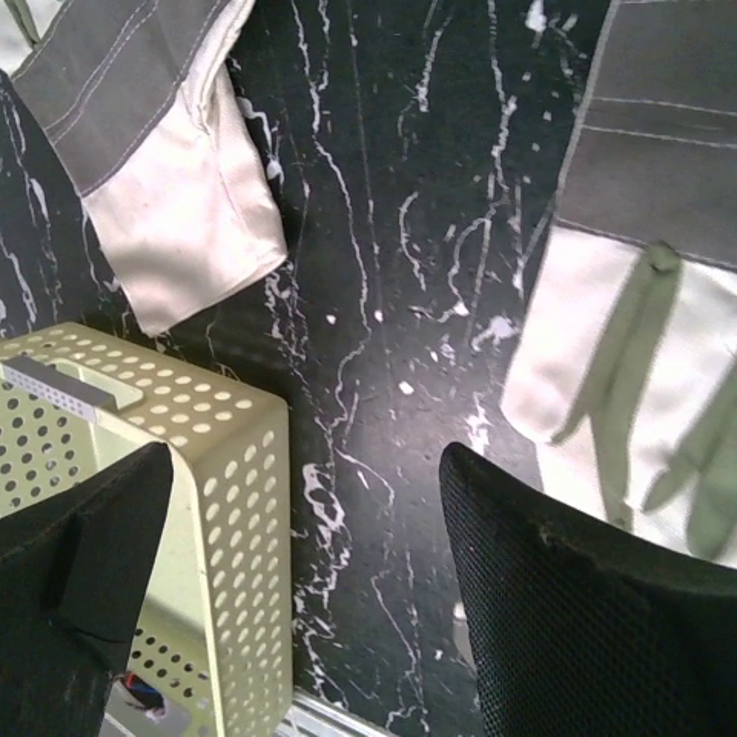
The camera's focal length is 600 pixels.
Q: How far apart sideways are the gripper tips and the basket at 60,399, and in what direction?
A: Left 12.6 cm.
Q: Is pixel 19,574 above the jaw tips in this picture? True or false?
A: False.
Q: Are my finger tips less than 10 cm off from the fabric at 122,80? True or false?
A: False.
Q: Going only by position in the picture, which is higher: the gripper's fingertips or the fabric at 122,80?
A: The fabric at 122,80.
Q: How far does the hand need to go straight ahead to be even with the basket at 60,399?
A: Approximately 10.4 cm.
